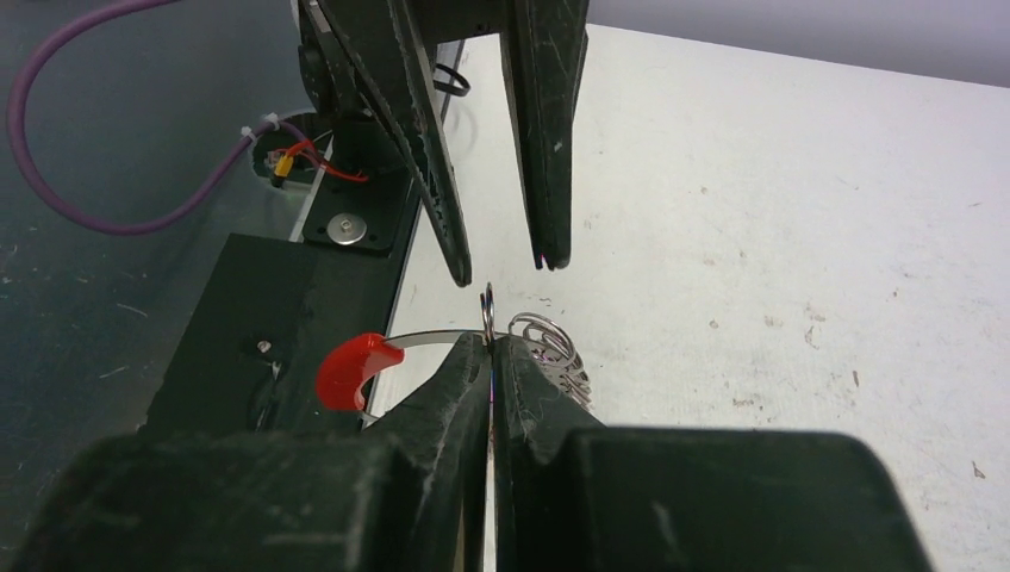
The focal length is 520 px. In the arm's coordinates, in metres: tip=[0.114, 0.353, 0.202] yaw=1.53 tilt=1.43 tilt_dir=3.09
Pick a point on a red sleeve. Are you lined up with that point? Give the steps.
Red sleeve: pixel (353, 367)
Going straight down, the gripper lands at: (467, 486)
Error right in the image ≈ -0.040 m
Error up in the image ≈ -0.003 m
Image right, in the arm's axes = (cos(yaw), sin(yaw)) = (cos(1.53), sin(1.53)) = (0.041, 0.999)
Image up, in the arm's axes = (-sin(yaw), cos(yaw)) = (-0.999, 0.041)
Move = error right × image right + error up × image up = -0.040 × (0.041, 0.999) + (-0.003) × (-0.999, 0.041) = (0.001, -0.040) m
Goal = tip + move = (0.114, 0.353) + (0.001, -0.040) = (0.115, 0.313) m
Distance to move = √(0.001² + (-0.040)²) = 0.040 m
Lined up (within 0.02 m)? 0.040 ≥ 0.02, so no
